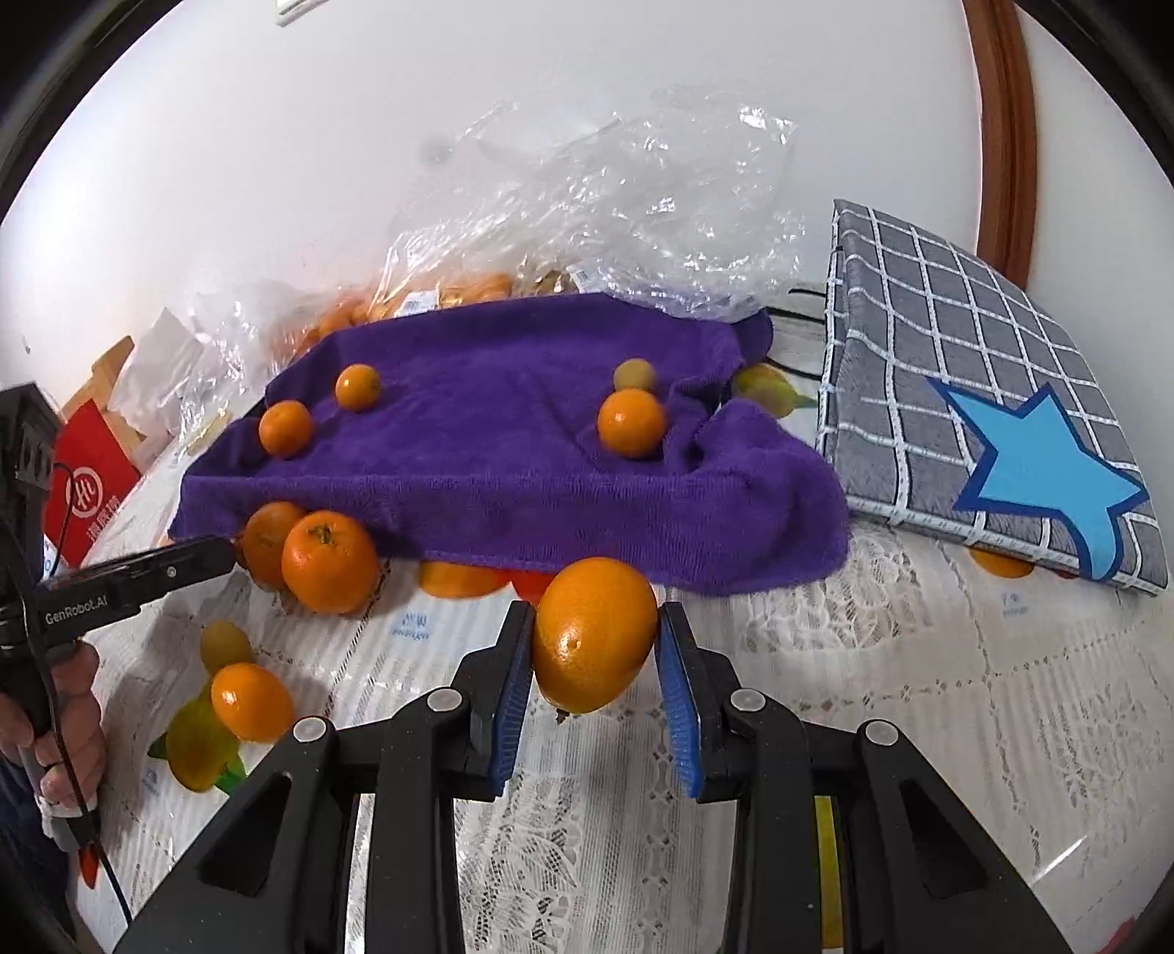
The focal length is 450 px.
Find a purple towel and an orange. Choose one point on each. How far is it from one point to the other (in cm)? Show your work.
Purple towel: pixel (507, 448), depth: about 23.0 cm
Orange: pixel (595, 635), depth: about 10.1 cm
Difference across the image: about 7.4 cm
Depth difference = 23.0 - 10.1 = 12.9 cm
Straight-line distance = sqrt(difference across the image^2 + depth difference^2) = sqrt(7.4^2 + 12.9^2) = 14.9 cm
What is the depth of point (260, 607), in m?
0.174
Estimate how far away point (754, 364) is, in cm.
27.4
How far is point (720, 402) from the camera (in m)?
0.207
